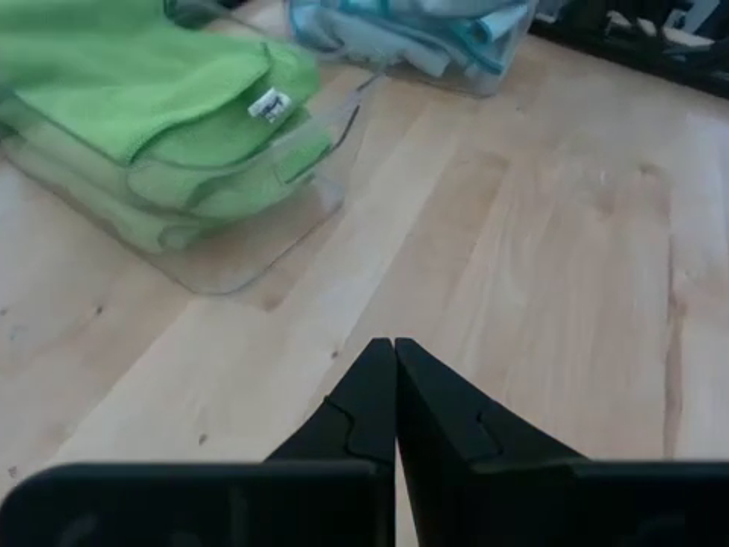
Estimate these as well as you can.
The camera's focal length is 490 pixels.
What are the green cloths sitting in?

A clear container

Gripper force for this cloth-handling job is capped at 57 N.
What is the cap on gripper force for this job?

57 N

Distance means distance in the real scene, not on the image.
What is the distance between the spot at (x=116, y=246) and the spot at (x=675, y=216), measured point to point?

17.2 inches

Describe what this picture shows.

A black gripper points over a light wooden surface where clear containers hold folded green and blue cloths, with part of a dark object at the top right.

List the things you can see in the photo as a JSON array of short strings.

["green cloths", "blue cloths", "clear container with green cloths", "clear container with blue cloths", "wooden surface", "black gripper", "dark object at the top right"]

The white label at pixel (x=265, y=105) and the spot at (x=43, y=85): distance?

5.4 inches

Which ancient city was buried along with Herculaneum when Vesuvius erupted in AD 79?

Pompeii

